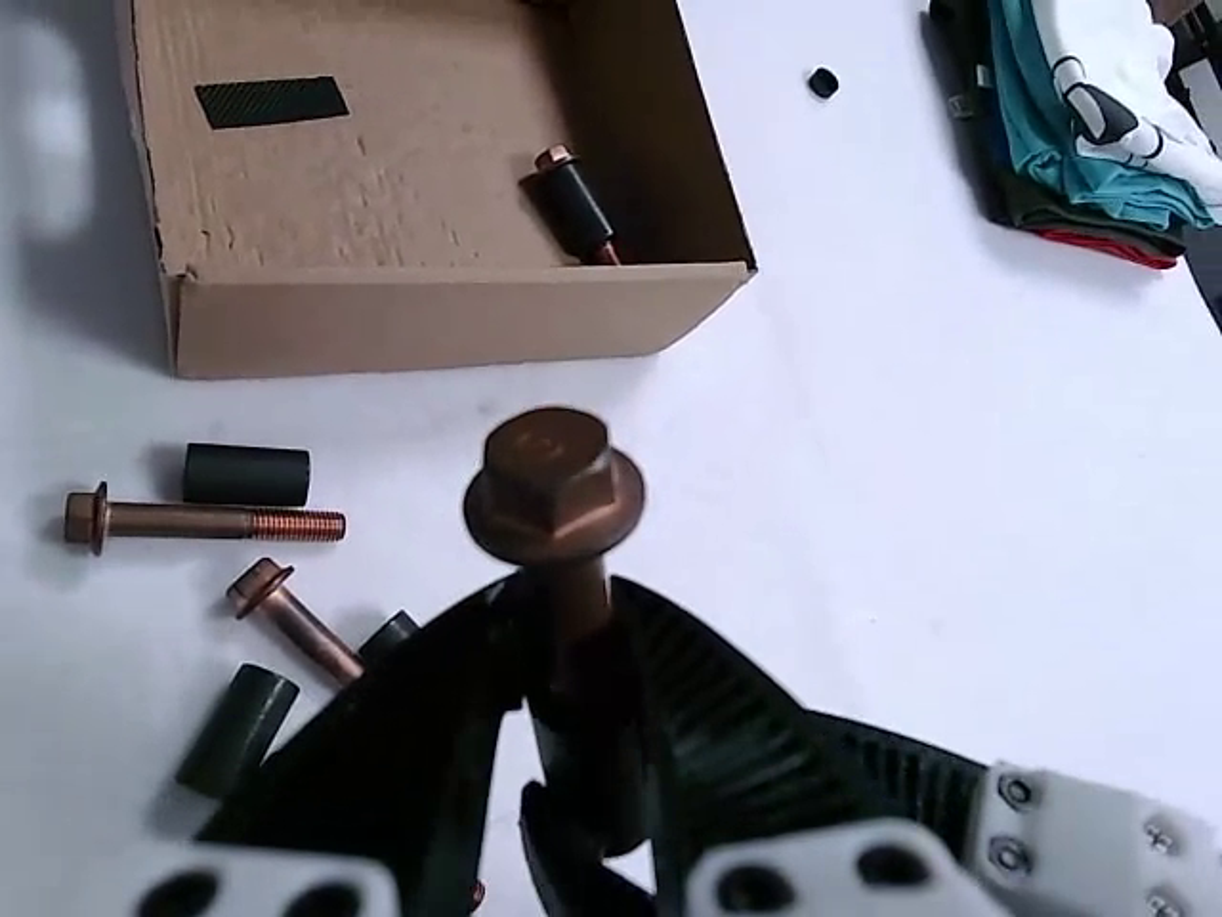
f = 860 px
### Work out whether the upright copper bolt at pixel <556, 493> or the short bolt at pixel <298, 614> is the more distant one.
The short bolt, by depth.

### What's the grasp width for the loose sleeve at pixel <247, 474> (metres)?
Looks like 0.017 metres.

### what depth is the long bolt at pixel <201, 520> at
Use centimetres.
24.8 centimetres.

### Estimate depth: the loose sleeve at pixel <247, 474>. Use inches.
It's roughly 10.0 inches from the lens.

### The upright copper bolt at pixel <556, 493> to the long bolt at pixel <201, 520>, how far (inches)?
Around 7.1 inches.

